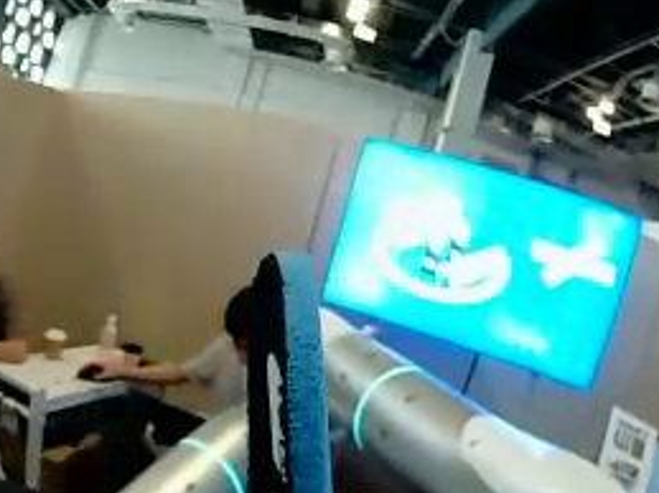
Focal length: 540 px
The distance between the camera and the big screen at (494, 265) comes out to 1.82 m.
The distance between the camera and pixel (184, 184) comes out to 2.31 m.
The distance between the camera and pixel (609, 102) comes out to 7.17 m.
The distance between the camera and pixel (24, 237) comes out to 2.42 m.
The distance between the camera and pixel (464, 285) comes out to 1.85 m.
